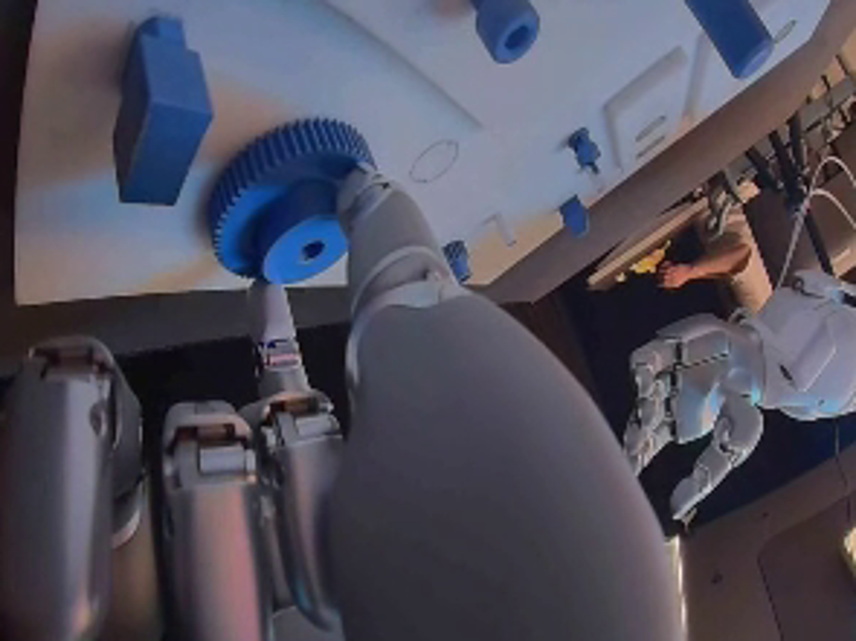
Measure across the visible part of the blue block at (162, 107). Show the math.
True span: about 3.3 cm
Opposite edges: (162, 15), (162, 204)
Span in pixels = 204 - 15 = 189 px
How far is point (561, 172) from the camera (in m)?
0.23
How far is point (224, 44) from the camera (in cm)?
7.6
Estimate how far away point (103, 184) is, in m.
0.09
